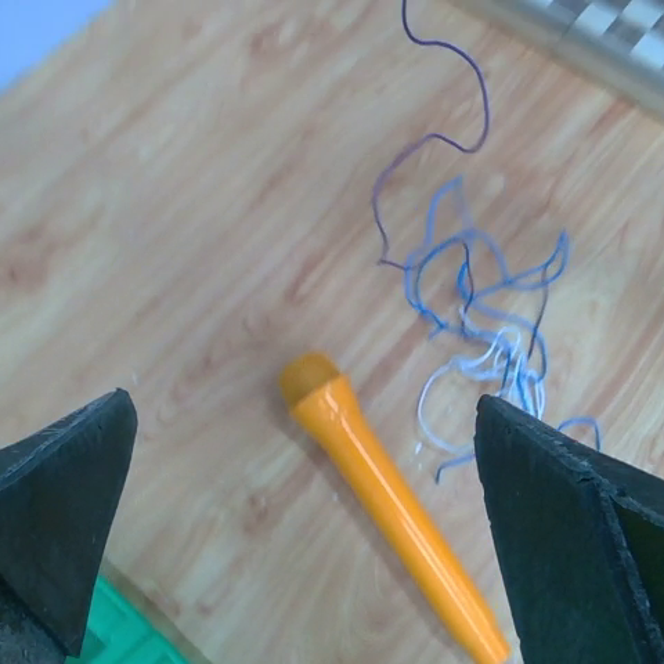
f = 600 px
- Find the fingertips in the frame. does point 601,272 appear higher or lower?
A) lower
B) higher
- B
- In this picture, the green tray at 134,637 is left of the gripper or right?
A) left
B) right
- A
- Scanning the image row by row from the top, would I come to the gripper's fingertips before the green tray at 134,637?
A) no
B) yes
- B
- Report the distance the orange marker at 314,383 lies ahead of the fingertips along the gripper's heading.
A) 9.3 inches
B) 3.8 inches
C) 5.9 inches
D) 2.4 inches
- C
